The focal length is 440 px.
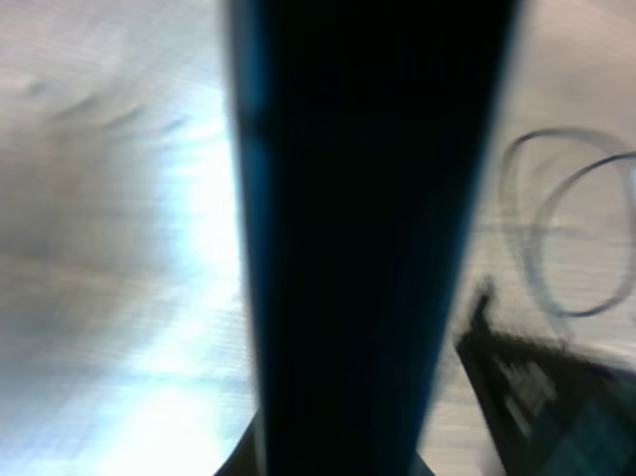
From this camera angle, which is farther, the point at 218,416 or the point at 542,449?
the point at 218,416

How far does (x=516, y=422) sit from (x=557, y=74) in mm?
415

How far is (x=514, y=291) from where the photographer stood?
46.9 cm

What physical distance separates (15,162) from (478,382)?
31.6cm

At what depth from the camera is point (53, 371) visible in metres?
0.308

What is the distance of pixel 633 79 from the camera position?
518 millimetres

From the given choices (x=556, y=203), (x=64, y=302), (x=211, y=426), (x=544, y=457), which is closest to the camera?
(x=544, y=457)

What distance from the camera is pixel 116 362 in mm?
323

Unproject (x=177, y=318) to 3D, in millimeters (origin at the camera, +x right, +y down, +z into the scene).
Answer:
(-108, 62, 338)

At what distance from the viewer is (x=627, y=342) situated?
547 mm

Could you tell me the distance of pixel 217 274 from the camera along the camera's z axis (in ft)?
1.140

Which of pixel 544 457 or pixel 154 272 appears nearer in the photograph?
pixel 544 457

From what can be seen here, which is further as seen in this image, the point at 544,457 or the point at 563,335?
the point at 563,335

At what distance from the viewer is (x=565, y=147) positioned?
0.484 metres

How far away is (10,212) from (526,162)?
461mm

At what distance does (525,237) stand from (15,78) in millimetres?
468

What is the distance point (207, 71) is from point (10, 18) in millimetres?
130

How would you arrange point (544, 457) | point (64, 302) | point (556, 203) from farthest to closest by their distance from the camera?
1. point (556, 203)
2. point (64, 302)
3. point (544, 457)

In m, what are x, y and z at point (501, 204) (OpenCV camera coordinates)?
(0.187, -0.034, 0.455)

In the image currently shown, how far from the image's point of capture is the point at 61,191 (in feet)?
0.990

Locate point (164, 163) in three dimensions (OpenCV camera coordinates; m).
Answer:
(-0.115, -0.055, 0.327)

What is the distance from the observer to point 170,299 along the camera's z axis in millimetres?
335

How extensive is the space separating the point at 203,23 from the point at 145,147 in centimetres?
10.4
